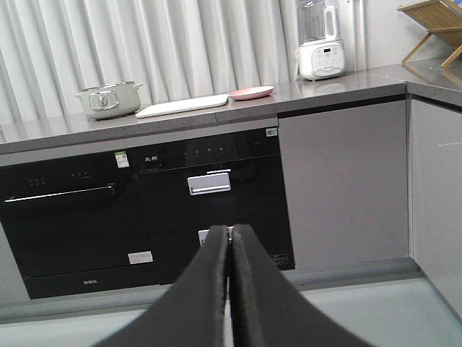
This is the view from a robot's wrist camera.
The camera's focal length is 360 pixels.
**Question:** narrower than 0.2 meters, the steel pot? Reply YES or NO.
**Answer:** YES.

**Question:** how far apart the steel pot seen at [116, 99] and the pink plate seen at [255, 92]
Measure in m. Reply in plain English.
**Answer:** Going straight from the steel pot seen at [116, 99] to the pink plate seen at [255, 92] covers 0.60 meters.

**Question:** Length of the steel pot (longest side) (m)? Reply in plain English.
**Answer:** From one end to the other, the steel pot is roughly 0.24 meters.

